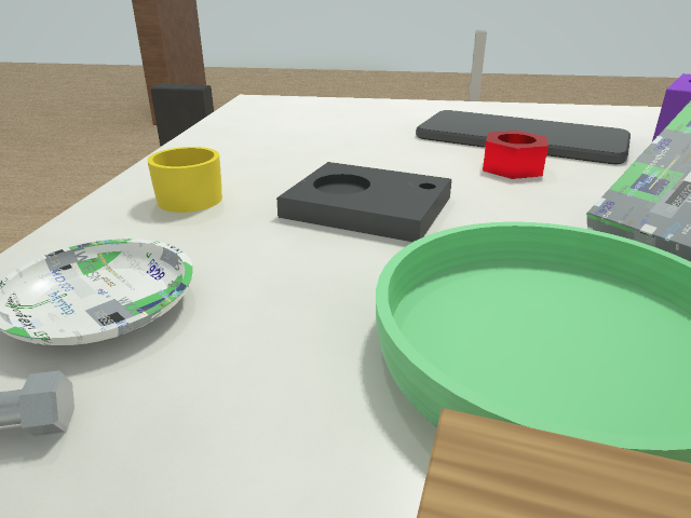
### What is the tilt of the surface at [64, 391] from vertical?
Roughly 0°.

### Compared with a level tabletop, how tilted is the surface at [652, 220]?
Roughly 26°.

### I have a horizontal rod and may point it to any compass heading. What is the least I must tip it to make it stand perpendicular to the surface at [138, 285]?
Roughly 90°.

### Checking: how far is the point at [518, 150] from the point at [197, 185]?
Roughly 19.6 cm.

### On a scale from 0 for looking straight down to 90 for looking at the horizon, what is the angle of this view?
Roughly 61°.

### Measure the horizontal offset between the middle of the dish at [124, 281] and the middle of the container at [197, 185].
Roughly 11.2 cm.

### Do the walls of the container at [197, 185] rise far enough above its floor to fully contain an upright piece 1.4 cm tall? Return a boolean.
True

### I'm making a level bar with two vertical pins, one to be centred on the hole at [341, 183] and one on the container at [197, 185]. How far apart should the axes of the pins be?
Roughly 8.9 cm.

